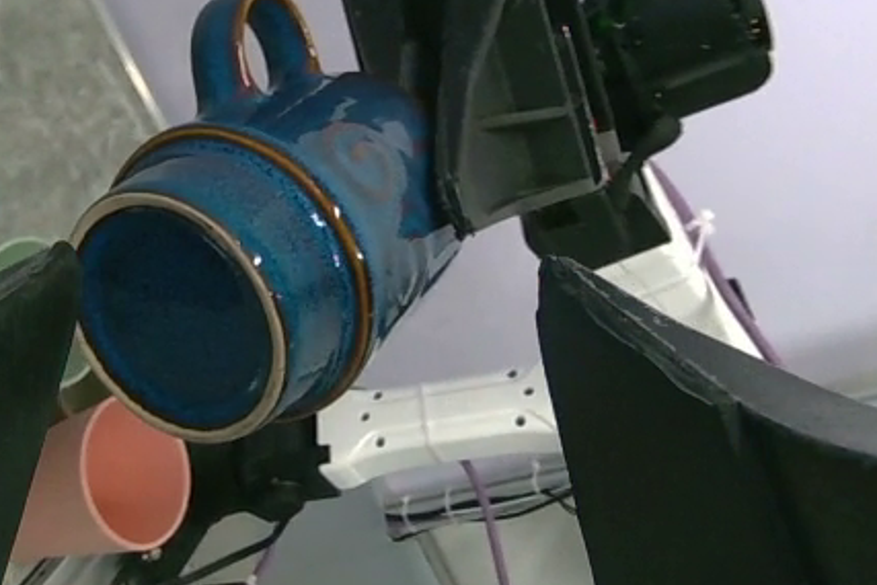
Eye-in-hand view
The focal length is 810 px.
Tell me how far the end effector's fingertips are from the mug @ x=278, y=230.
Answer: I estimate 2.2 centimetres.
